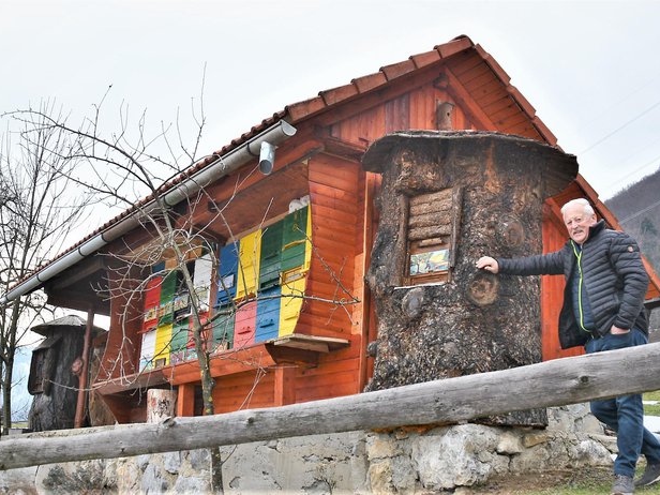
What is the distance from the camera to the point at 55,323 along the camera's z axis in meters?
13.1

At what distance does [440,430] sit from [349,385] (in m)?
1.83

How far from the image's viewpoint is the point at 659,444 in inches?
199

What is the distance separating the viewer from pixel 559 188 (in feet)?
24.5

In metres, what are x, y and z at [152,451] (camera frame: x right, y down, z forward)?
(-1.47, 1.70, 6.17)

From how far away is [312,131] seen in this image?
7.96 m

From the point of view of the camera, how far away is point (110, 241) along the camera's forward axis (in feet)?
34.8

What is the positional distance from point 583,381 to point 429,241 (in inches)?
123

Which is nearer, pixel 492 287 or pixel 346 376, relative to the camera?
pixel 492 287

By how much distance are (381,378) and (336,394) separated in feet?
4.86

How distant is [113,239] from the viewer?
1031cm

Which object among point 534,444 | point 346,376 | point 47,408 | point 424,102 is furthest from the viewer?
point 47,408

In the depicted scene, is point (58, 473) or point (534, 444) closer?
point (534, 444)

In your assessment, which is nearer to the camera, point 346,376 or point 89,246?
point 346,376

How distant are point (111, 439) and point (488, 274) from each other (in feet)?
11.8

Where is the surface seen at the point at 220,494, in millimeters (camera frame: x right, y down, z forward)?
(-885, 1990, 5984)

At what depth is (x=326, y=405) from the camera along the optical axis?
5145mm

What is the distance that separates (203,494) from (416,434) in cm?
274

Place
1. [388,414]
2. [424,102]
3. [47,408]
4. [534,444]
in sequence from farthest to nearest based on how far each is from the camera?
[47,408]
[424,102]
[534,444]
[388,414]

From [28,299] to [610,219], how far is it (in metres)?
9.69

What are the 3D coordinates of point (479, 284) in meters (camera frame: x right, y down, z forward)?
(1.28, 0.32, 6.38)

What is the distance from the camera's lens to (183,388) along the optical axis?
31.8 ft

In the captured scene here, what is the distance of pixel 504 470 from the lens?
5980mm
